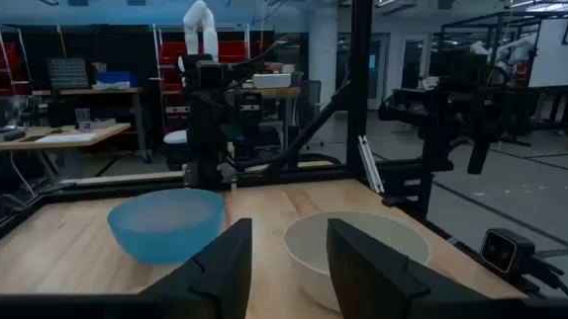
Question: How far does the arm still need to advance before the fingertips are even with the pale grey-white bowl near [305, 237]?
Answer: 29.7cm.

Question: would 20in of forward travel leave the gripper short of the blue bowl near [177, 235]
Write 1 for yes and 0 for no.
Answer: 0

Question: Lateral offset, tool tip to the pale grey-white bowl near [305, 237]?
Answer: 4.3cm right.

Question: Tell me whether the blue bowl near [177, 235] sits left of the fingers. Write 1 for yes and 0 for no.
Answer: 1

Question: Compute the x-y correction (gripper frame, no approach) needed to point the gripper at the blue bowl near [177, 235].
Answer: 12.3cm left / 14.7cm down.

